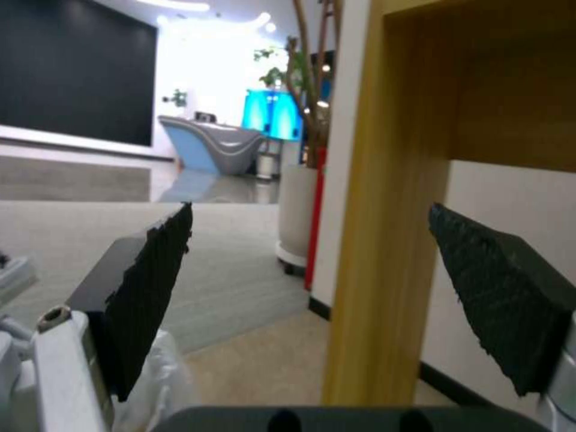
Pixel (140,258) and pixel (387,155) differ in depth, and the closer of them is pixel (140,258).
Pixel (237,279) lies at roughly 1600 mm from the camera.
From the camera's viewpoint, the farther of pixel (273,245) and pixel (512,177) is pixel (273,245).
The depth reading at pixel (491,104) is 629 mm.
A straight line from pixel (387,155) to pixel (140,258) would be 436 mm long.
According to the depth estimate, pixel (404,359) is 657 mm from the camera.
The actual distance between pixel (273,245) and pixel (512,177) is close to 1666 mm.
